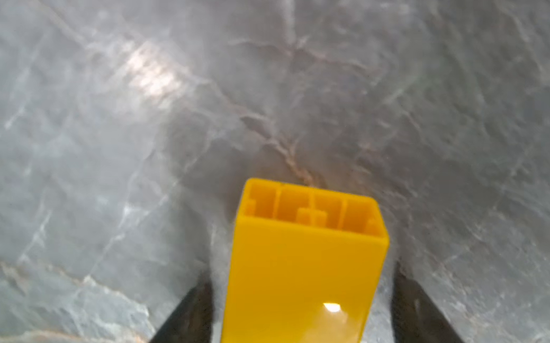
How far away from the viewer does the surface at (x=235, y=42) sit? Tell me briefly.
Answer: The depth is 7.5 centimetres.
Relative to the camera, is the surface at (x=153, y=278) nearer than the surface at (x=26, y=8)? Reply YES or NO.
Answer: NO
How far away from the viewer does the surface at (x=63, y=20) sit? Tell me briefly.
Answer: Around 7.6 centimetres.
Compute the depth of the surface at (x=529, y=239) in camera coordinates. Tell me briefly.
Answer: 9.2 centimetres from the camera.
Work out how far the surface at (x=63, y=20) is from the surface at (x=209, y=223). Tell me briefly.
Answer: They're about 5.5 centimetres apart.
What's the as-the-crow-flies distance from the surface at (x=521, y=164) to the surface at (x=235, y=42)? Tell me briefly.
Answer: Estimated: 7.3 centimetres.
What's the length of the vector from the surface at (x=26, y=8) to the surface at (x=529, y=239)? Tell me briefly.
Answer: approx 12.9 centimetres
